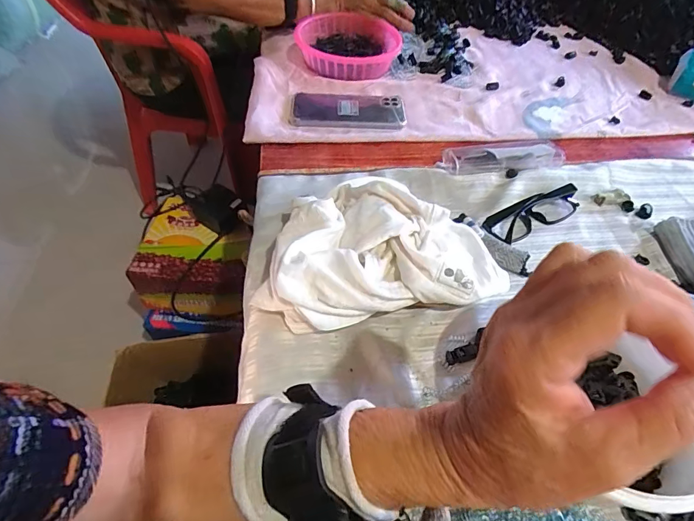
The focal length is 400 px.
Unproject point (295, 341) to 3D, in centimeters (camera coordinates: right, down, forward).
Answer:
(-4.4, 7.0, 35.7)

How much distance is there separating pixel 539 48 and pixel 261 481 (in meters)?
0.96

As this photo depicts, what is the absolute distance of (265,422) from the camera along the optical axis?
0.22 metres

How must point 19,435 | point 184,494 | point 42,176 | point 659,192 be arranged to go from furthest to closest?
point 42,176
point 659,192
point 184,494
point 19,435

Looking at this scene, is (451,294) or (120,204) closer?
(451,294)

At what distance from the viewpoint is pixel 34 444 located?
0.18 m

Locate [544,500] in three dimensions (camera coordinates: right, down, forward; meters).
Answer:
(0.077, 0.093, 0.153)

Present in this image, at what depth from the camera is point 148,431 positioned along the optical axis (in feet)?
0.75

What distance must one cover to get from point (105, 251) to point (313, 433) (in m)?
1.38

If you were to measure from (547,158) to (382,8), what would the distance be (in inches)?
20.60

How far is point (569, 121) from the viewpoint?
639 millimetres

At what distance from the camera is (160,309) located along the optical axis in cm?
79.8

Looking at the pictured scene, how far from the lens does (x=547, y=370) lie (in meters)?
0.14

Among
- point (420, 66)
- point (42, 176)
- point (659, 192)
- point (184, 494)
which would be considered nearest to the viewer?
point (184, 494)

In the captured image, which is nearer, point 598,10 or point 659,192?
point 659,192

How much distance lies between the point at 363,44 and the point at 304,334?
0.71 m

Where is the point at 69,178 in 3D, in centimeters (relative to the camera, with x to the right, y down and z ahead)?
(-84.0, -25.1, 129.2)

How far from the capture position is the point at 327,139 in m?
0.59

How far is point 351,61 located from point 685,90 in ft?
1.95

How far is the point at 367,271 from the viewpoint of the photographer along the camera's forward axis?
14.24 inches

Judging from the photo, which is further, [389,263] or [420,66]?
[420,66]

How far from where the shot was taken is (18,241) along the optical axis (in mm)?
1327

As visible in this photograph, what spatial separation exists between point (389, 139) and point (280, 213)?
22.3 cm
